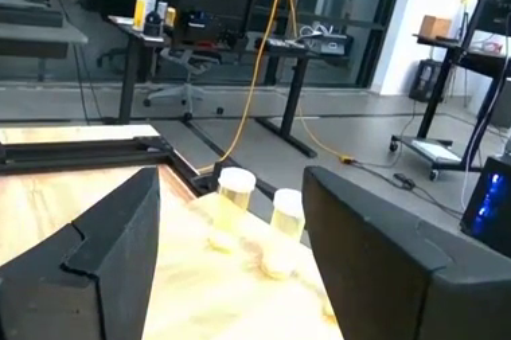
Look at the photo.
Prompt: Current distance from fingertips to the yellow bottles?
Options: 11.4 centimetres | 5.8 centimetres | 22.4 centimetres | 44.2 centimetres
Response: 22.4 centimetres

